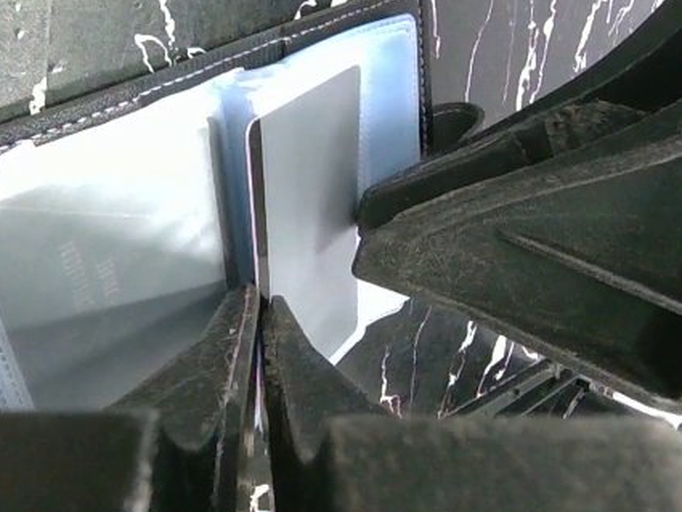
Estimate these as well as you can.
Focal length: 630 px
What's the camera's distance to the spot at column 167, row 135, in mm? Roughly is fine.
Roughly 127mm.
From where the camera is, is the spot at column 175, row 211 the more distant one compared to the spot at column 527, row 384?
No.
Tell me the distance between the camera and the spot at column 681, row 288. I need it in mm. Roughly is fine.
Roughly 146mm.
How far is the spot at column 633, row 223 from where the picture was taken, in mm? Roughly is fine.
Roughly 145mm.
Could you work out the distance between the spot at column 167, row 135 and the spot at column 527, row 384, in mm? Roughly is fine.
Roughly 308mm.
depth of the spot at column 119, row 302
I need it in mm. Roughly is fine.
Roughly 130mm.
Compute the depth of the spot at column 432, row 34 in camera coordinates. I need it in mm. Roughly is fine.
Roughly 196mm.
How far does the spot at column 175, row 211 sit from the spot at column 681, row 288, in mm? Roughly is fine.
Roughly 112mm.
